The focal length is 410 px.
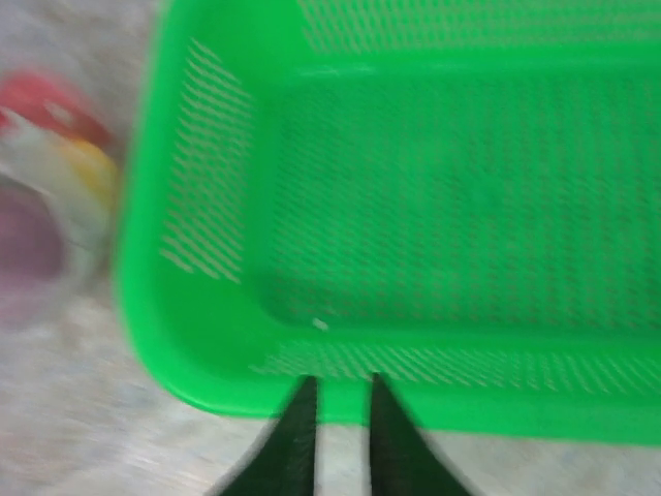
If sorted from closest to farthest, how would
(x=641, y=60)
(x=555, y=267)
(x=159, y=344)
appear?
(x=159, y=344) → (x=555, y=267) → (x=641, y=60)

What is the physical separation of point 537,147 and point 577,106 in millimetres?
41

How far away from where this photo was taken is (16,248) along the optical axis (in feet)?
0.67

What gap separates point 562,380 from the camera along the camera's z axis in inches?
6.97

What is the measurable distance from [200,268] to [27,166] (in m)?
0.10

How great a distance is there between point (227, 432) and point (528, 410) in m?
0.19

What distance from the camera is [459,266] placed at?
26.2 cm

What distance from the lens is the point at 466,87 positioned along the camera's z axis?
286 millimetres

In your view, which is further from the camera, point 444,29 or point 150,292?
point 444,29

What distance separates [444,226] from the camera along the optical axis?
0.881ft

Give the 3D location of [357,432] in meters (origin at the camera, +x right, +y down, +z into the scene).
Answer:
(0.015, 0.116, 0.254)

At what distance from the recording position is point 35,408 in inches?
11.11

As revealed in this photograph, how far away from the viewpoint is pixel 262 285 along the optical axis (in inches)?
10.83

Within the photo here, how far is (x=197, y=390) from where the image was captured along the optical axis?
17.7 centimetres

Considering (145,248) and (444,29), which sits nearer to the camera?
(145,248)

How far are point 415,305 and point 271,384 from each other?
12.0 centimetres

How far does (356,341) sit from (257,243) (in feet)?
0.31

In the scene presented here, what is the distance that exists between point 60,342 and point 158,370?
163 millimetres

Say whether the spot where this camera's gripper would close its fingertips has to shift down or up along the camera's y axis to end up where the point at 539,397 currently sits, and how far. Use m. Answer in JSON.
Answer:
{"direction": "down", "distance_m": 0.024}

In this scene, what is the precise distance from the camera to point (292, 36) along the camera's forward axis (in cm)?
27.7

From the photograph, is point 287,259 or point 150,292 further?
point 287,259

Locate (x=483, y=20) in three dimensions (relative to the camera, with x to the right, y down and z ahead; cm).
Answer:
(9.6, -14.7, 25.8)

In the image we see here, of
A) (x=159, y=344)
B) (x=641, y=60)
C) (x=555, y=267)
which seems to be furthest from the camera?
(x=641, y=60)

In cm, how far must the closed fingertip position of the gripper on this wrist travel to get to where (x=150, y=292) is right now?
13.2

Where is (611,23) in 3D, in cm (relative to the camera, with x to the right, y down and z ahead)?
(17.8, -14.4, 25.6)

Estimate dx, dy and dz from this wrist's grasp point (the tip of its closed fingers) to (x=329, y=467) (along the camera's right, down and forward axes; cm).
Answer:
(-0.5, 10.2, 15.5)

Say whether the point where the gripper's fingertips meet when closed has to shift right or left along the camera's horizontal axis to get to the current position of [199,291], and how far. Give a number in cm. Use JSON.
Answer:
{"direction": "left", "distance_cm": 7.6}
